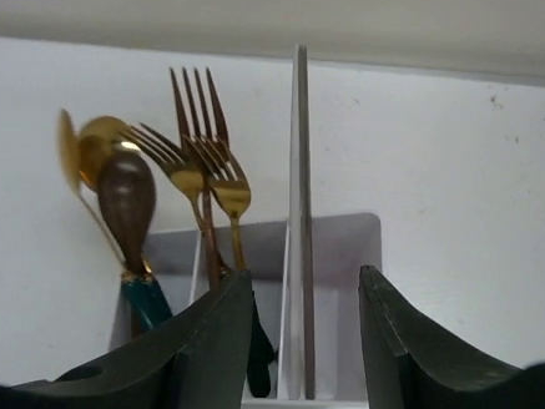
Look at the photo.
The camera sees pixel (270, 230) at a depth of 28 cm.
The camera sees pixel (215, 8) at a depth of 42 cm.
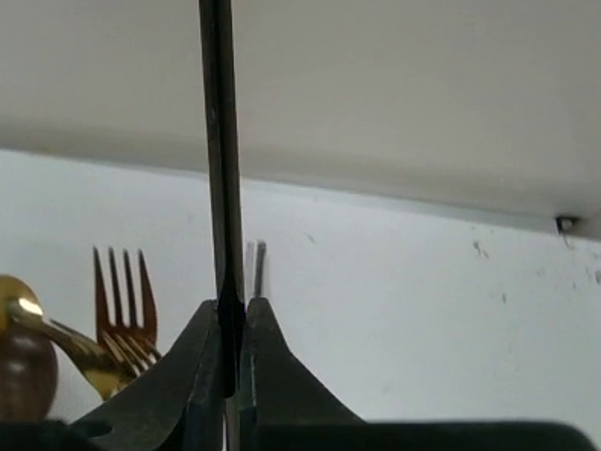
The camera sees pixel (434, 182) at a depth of 47 cm.
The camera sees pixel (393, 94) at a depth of 38 cm.
